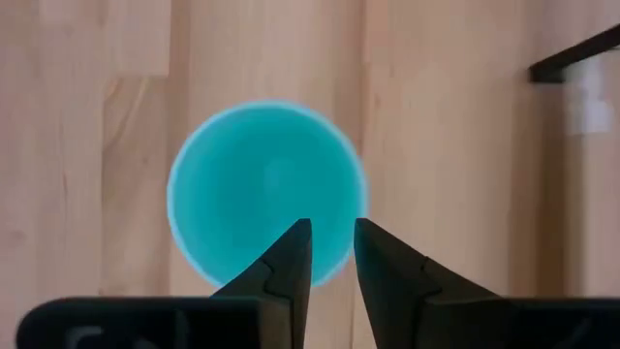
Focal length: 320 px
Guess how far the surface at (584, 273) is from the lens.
I'd estimate 194 mm.
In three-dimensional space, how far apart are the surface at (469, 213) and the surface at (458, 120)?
Estimated: 70 mm.
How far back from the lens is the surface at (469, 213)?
235 mm, roughly.
